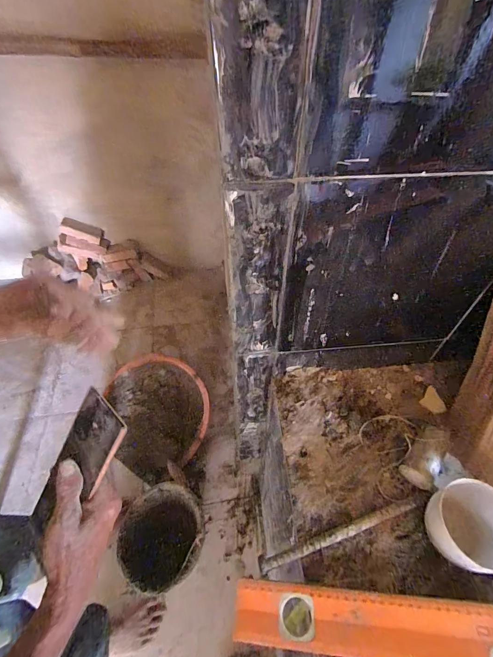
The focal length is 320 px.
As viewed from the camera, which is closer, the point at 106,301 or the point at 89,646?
the point at 89,646

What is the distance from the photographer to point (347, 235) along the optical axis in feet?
1.161

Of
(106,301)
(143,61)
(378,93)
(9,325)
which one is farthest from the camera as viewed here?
(106,301)

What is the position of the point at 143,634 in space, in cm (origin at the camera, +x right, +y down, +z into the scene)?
(-28.7, 86.2, 96.5)

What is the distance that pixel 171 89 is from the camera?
1106mm

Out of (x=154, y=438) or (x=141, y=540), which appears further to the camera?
(x=154, y=438)

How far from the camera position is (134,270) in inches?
66.52

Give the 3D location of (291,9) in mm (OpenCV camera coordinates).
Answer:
(31, -216, 202)

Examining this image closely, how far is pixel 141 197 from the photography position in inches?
58.01

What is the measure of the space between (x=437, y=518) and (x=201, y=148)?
4.646 feet

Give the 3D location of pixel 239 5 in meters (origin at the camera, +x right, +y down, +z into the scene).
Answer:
(-0.004, -0.213, 0.198)

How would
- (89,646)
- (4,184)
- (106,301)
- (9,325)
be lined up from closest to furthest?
1. (9,325)
2. (89,646)
3. (4,184)
4. (106,301)

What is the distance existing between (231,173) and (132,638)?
1.246 meters

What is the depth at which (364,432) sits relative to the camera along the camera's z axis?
1.759 ft

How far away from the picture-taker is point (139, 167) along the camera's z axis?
4.484 feet

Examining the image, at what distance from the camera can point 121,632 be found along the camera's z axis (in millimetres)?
952

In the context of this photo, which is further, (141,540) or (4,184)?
(4,184)

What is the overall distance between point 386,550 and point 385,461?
0.116 m

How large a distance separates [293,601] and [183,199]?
1.469 m

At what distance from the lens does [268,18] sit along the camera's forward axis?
0.205m

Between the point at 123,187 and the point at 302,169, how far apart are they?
139.0 cm

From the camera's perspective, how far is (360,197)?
0.318 metres

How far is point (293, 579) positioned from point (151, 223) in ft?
4.955
